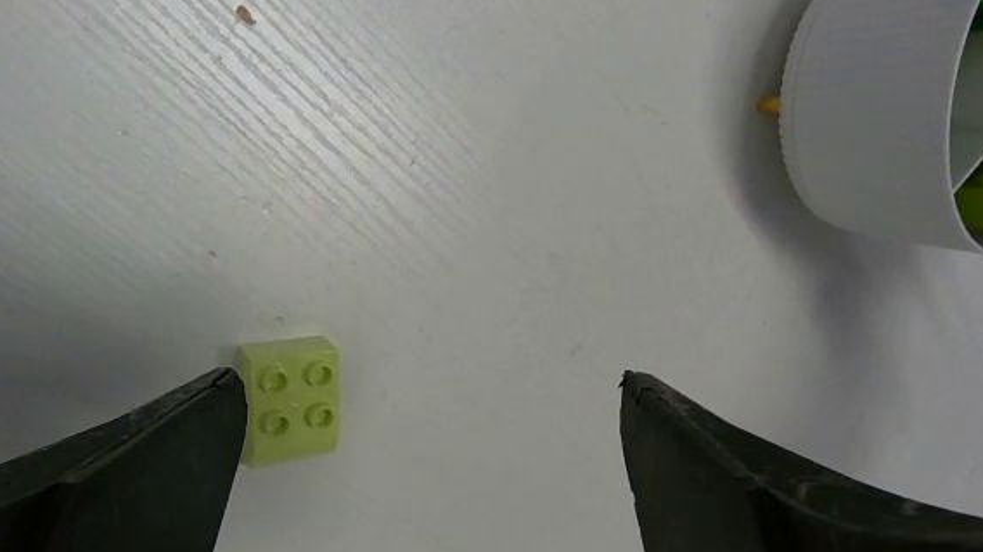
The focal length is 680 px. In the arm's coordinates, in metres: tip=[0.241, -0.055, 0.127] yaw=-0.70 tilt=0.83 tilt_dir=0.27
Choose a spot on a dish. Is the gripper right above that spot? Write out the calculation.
Dish: at (892, 97)
Spot straight below the gripper: (270, 295)
Gap right in the image ≈ 0.241 m
Gap up in the image ≈ 0.074 m
Image right, in the arm's axes = (cos(yaw), sin(yaw)) = (cos(-0.70), sin(-0.70)) = (0.765, -0.644)
Image up, in the arm's axes = (-sin(yaw), cos(yaw)) = (0.644, 0.765)
Move = gap right × image right + gap up × image up = 0.241 × (0.765, -0.644) + 0.074 × (0.644, 0.765) = (0.232, -0.099) m
Target = tip + move = (0.241, -0.055) + (0.232, -0.099) = (0.473, -0.154) m
Distance to move = √(0.232² + (-0.099)²) = 0.252 m
Lined up (within 0.02 m)? 0.252 ≥ 0.02, so no
